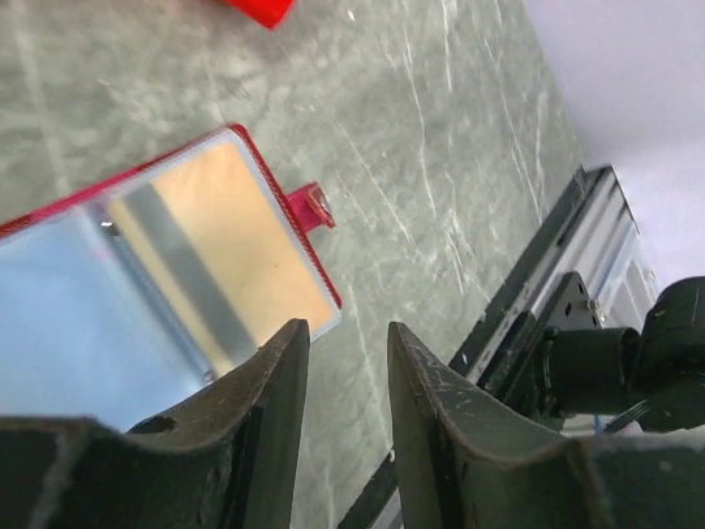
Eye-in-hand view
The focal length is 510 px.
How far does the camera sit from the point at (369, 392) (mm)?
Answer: 271 mm
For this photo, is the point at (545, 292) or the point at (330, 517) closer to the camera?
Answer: The point at (330, 517)
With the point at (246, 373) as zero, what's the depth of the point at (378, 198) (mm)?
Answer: 201 mm
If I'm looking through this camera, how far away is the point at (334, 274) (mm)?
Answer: 268 mm
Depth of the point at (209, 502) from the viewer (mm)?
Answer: 50 mm
